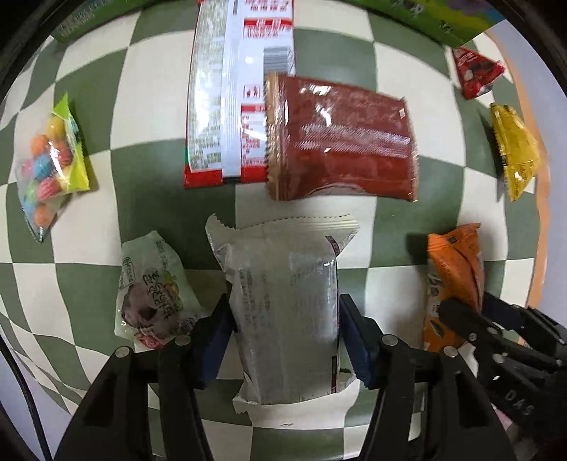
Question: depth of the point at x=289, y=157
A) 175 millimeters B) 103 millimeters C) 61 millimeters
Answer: B

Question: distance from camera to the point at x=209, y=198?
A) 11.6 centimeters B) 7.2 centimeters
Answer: A

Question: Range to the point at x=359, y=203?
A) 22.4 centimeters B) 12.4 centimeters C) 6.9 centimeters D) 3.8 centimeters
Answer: B

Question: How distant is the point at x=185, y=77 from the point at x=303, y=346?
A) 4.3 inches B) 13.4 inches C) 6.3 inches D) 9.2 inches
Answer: C

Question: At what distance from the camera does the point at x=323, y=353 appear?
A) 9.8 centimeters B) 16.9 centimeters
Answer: A

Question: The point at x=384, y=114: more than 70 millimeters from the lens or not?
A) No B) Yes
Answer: B

